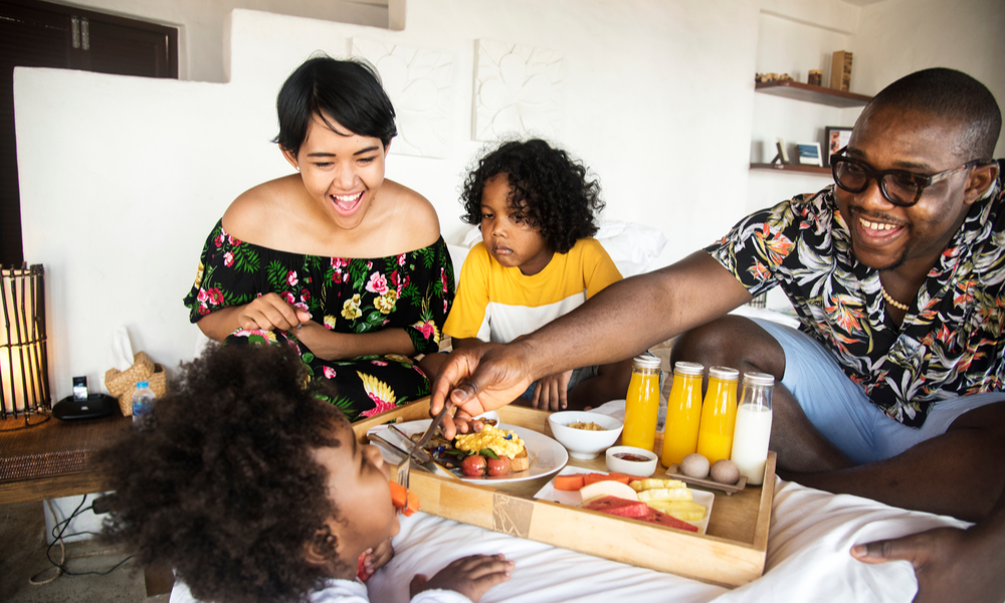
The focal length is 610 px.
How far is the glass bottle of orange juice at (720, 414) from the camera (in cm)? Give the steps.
Endpoints: (725, 366), (711, 463)
Physical size: about 20.7 cm
Size in the image = sqrt((725 - 711)^2 + (463 - 366)^2) = 98 px
Depth = focal length * physical size / size in the image = 610 * 20.7 / 98 = 128.8 cm
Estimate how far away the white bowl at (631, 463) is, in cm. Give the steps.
Endpoints: (605, 455), (657, 464)
Physical size: about 11.0 cm
Size in the image = sqrt((657 - 605)^2 + (464 - 455)^2) = 53 px
Depth = focal length * physical size / size in the image = 610 * 11.0 / 53 = 126.6 cm
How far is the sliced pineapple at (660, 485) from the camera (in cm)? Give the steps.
Endpoints: (630, 486), (682, 481)
Physical size: about 9.9 cm
Size in the image = sqrt((682 - 630)^2 + (486 - 481)^2) = 52 px
Depth = focal length * physical size / size in the image = 610 * 9.9 / 52 = 116.1 cm
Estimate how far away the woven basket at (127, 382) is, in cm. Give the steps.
Endpoints: (112, 396), (162, 366)
Physical size: about 24.6 cm
Size in the image = sqrt((162 - 112)^2 + (396 - 366)^2) = 58 px
Depth = focal length * physical size / size in the image = 610 * 24.6 / 58 = 258.7 cm
